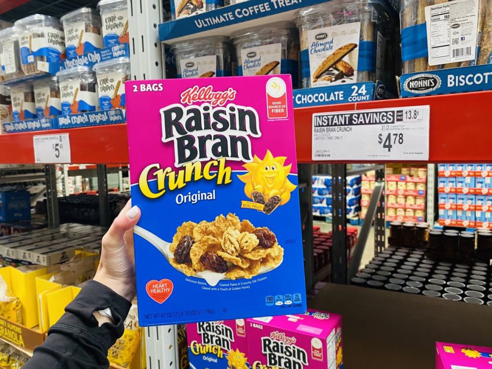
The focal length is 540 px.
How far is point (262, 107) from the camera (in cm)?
95.6
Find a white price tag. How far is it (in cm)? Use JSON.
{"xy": [372, 135], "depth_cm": 97.1}
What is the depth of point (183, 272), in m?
0.959
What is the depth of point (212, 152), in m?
0.955
